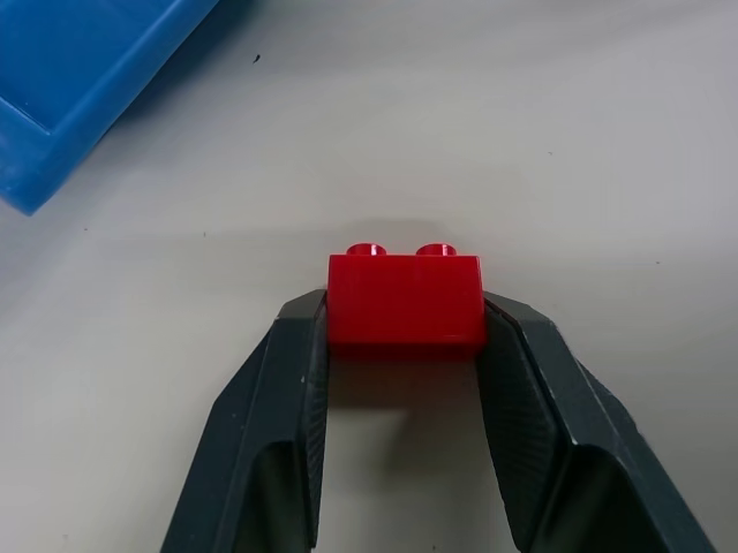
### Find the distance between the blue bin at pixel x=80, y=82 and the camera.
9.5 centimetres

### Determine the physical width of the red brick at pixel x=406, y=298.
2.2 centimetres

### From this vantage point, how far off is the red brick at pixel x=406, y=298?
9.3 centimetres

